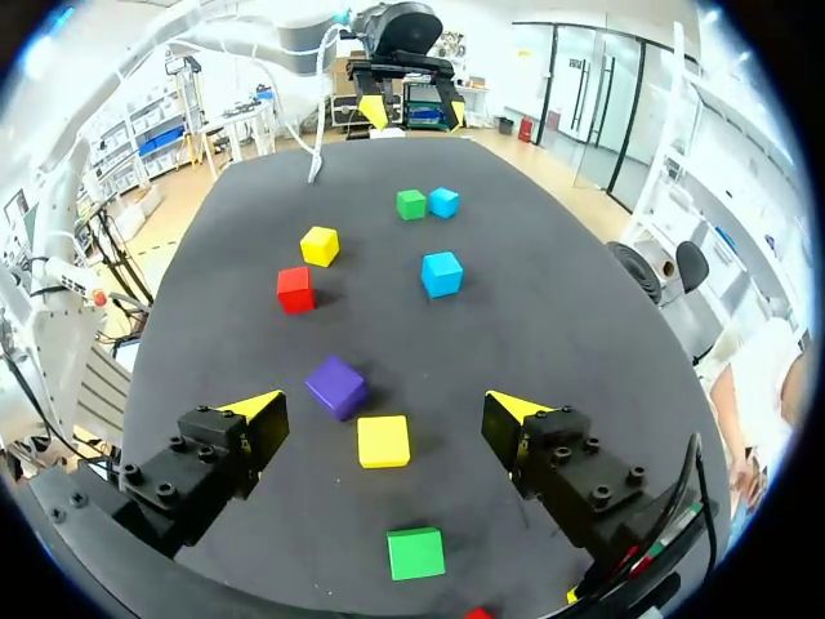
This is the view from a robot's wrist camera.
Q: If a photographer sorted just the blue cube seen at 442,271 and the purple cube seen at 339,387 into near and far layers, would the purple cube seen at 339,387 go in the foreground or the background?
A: the foreground
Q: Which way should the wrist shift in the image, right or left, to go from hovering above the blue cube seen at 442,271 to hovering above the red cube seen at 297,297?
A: left
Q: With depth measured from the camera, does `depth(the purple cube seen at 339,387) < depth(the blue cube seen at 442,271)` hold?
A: yes
